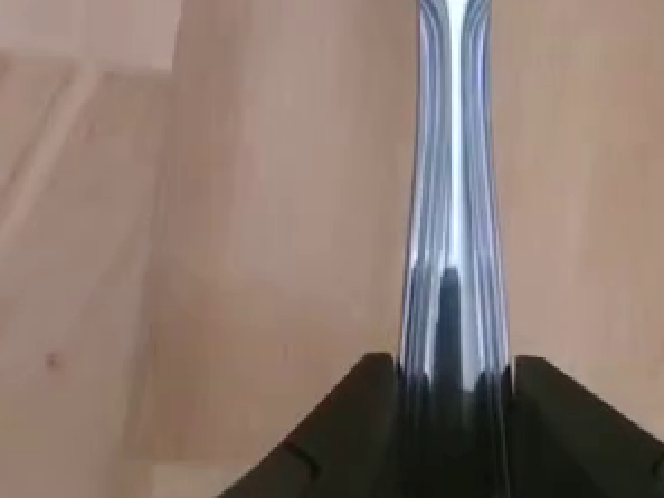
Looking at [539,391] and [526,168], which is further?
[526,168]

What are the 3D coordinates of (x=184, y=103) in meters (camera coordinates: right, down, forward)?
(-0.030, -0.030, 0.154)

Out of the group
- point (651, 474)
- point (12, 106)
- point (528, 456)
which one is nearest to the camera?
point (651, 474)

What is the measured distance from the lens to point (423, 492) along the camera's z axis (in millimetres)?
86

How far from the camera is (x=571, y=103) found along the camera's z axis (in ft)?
0.53

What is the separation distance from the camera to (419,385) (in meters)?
0.09

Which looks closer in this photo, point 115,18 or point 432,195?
point 432,195

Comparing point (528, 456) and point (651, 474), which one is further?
point (528, 456)

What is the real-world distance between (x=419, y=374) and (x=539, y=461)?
18mm

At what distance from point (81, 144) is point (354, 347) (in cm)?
6.9

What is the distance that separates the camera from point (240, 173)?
153 millimetres

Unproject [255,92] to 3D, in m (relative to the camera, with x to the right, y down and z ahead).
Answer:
(-0.016, -0.033, 0.155)

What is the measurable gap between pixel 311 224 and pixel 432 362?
0.07 m

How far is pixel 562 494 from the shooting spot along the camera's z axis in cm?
7.6

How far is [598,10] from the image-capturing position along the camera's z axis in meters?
0.16

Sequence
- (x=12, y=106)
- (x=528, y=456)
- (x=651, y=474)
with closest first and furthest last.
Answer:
(x=651, y=474)
(x=528, y=456)
(x=12, y=106)

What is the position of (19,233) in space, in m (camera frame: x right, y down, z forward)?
(-0.061, -0.003, 0.148)

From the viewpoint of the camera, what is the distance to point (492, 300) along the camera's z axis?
8.9cm

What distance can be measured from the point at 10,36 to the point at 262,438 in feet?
0.32

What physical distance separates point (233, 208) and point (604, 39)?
0.307 ft

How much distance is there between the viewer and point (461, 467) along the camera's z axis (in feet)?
0.28

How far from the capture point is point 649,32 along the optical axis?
16.5 cm

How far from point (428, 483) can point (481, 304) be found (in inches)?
0.89
